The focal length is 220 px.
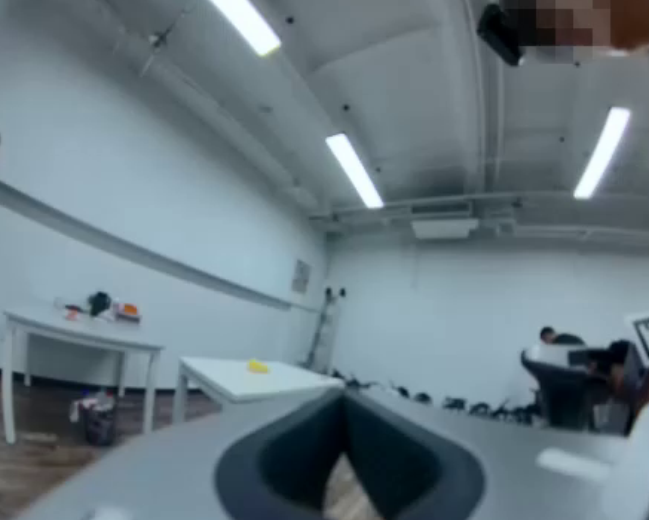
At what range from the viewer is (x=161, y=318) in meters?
2.09

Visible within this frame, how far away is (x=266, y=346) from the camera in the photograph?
10.833 ft

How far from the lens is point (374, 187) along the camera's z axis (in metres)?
2.67

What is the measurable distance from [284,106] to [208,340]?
295.1cm

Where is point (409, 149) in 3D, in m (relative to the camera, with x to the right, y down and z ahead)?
(1.086, -1.474, 2.688)

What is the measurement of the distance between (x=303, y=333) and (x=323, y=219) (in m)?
2.15

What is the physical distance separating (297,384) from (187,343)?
75.28 inches

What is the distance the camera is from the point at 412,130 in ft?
7.90

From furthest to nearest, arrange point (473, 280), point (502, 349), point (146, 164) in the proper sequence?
point (473, 280)
point (502, 349)
point (146, 164)

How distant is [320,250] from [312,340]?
1773 mm

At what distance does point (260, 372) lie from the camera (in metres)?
1.22

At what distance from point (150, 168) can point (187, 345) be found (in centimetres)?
196.4

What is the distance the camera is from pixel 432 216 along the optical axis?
3044 millimetres

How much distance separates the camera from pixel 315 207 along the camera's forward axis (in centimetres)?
386.4

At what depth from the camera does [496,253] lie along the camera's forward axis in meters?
3.04

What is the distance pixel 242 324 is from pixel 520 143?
4368 millimetres

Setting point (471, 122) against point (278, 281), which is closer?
point (471, 122)

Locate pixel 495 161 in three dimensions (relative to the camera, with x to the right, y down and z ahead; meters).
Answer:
(2.144, -1.314, 2.309)

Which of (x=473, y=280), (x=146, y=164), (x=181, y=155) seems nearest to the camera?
(x=146, y=164)

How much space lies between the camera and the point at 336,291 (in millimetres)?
4268

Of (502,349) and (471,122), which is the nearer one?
(471,122)

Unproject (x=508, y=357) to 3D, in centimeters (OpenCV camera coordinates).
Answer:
(263.0, 136.1, 242.7)

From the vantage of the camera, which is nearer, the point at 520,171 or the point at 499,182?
the point at 520,171
